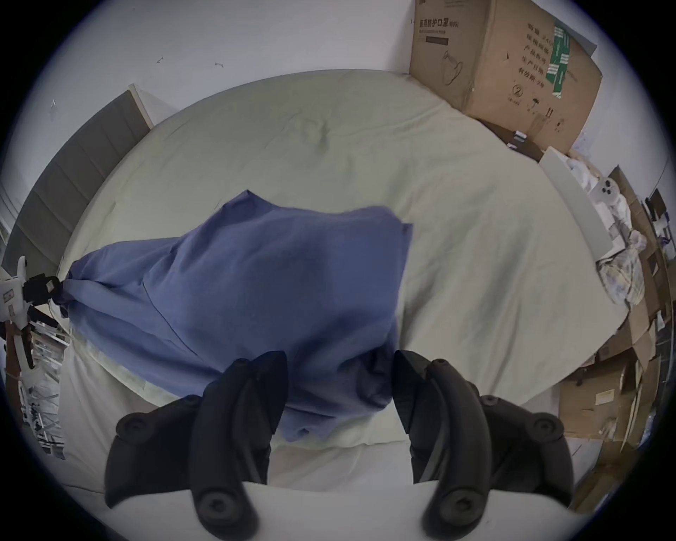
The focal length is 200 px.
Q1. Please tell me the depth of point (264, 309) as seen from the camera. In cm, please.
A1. 17.6 cm

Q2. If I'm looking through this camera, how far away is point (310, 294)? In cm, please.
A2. 17.7 cm

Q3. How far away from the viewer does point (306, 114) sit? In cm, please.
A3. 30.9 cm

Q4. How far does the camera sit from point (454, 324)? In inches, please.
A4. 5.6 in

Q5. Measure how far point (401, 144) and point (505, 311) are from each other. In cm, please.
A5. 25.9 cm

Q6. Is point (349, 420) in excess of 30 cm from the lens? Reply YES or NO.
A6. NO

